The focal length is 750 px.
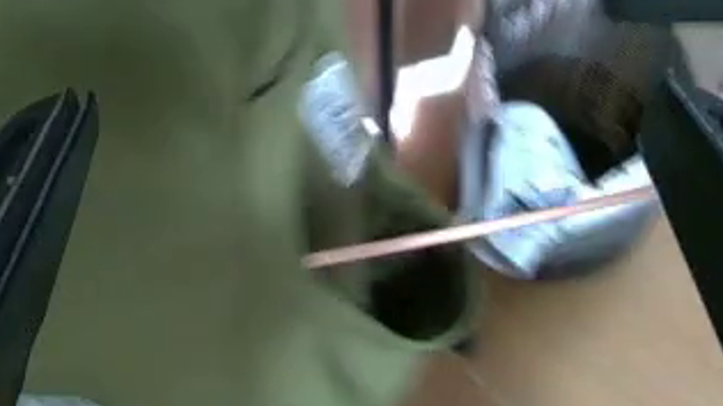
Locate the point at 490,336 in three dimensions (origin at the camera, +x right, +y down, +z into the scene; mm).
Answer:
(199, 213, 1236)

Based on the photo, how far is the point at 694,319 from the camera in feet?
4.16

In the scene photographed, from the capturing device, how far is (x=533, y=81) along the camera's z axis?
127.1cm

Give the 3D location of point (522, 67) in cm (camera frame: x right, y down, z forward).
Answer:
(25.4, -22.0, 122.0)

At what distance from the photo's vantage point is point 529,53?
1204mm

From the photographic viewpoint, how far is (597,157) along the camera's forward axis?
4.367ft

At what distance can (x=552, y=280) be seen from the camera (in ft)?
4.23

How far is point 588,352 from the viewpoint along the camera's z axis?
4.049 ft

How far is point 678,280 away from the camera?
1.30 metres

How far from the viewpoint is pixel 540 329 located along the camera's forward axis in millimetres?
1249

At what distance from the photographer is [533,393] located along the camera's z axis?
1.20 meters

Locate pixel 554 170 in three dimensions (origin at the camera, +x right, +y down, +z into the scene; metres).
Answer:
(0.193, -0.033, 0.781)
